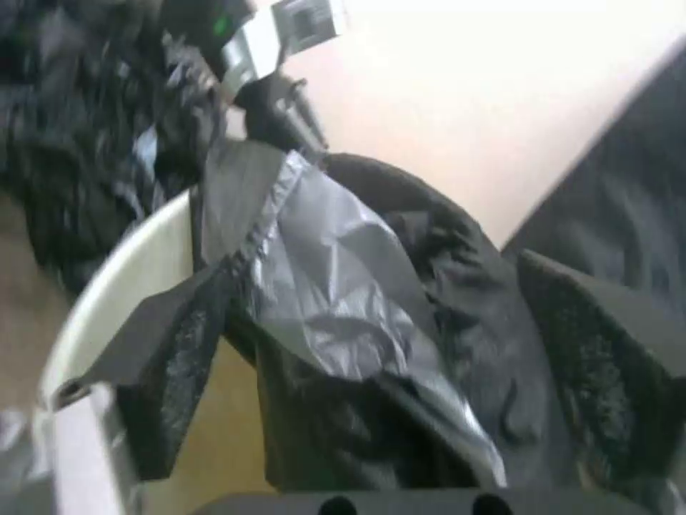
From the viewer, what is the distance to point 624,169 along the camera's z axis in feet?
1.080

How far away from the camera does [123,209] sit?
554mm

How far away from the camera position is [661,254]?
305 mm

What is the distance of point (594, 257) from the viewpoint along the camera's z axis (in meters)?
0.328

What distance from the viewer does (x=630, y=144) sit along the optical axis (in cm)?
32.9

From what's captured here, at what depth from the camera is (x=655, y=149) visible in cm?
32.0
